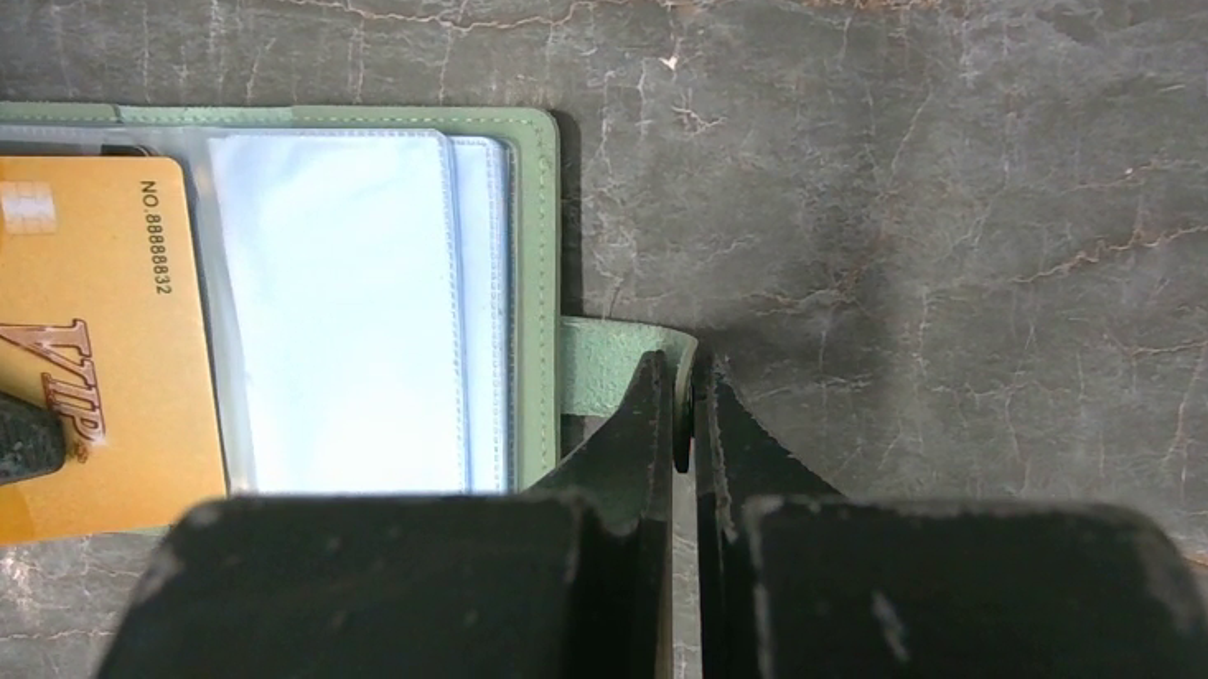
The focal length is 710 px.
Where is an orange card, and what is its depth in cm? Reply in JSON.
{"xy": [104, 348], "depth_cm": 15.6}
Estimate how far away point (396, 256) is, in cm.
15.0
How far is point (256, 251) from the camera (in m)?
0.153
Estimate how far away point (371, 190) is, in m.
0.147
